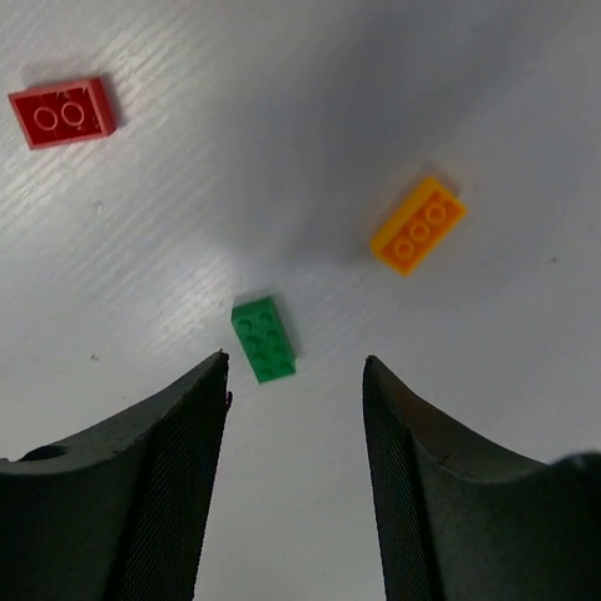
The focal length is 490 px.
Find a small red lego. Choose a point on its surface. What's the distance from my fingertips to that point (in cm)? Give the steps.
Where the fingertips would meet: at (293, 362), depth ≈ 14.9 cm
Small red lego: at (61, 113), depth ≈ 14.1 cm
Forward = object depth - fingertip depth = 14.1 - 14.9 = -0.8 cm
Right of the fingertips ≈ -6.7 cm
Down from the fingertips ≈ -7.3 cm
Straight-line distance = sqrt(forward^2 + right^2 + down^2) = sqrt((-0.8)^2 + (-6.7)^2 + (-7.3)^2) = 9.9 cm
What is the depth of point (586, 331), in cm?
20.7
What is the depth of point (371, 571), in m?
0.285
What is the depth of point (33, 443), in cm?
21.7
